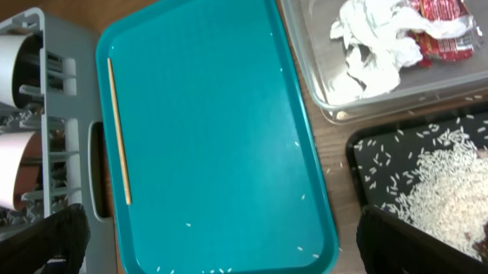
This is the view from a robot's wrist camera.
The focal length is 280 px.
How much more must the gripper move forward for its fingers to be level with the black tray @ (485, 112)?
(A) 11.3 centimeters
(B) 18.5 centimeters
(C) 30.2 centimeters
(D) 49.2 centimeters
B
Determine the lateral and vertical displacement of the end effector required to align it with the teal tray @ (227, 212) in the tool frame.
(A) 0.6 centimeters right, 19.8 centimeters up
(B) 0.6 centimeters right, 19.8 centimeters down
B
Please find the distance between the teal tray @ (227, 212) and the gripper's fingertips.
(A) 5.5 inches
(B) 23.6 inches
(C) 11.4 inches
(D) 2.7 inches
C
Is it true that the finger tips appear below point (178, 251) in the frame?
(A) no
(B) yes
A
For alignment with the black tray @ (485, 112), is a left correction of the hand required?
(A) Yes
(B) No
B
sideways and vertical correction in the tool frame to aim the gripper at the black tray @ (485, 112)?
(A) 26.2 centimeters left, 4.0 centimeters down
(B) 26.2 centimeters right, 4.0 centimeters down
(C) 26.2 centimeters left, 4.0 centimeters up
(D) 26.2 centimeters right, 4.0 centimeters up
B
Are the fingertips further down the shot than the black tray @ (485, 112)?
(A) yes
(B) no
A
